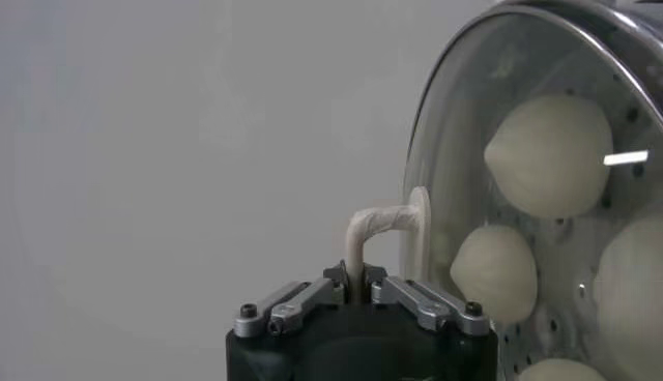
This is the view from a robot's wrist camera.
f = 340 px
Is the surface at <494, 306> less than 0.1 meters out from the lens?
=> No.
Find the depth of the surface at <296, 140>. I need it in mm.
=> 501 millimeters.
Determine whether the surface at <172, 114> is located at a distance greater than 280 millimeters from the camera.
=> Yes.
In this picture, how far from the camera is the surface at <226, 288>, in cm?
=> 47.9 centimeters.
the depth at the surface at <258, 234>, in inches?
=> 19.2 inches.
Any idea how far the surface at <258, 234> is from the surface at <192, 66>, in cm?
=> 27.0 centimeters.
